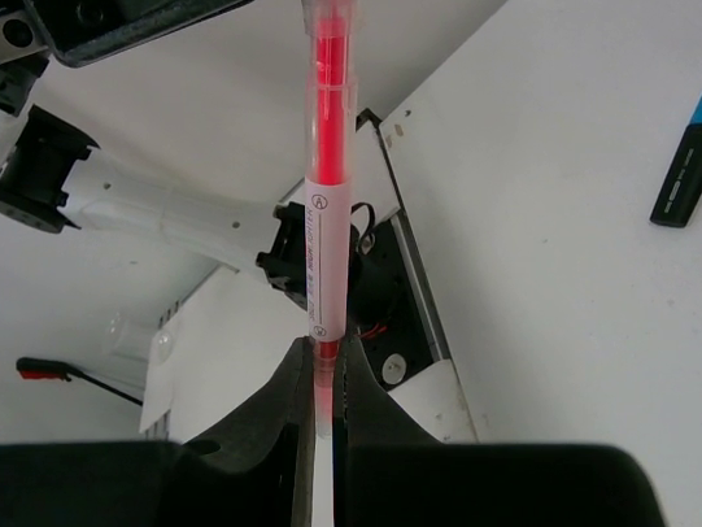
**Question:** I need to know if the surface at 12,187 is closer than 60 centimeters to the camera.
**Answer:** Yes

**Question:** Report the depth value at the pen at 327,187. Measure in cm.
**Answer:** 10.5 centimeters or so.

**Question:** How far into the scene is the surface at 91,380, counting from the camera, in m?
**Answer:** The camera is 1.092 meters from the surface at 91,380.

